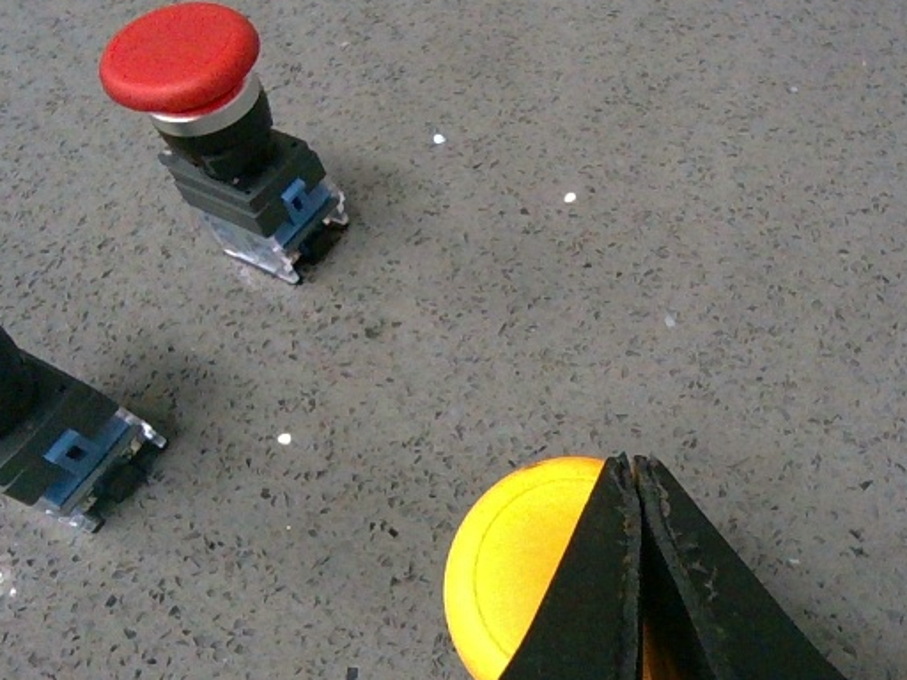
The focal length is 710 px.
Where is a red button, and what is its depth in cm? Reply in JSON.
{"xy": [181, 57], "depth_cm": 17.0}
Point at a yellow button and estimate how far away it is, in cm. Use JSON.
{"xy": [511, 539], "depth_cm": 10.7}
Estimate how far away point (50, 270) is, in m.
0.234
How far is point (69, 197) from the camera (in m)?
0.253
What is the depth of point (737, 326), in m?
0.215
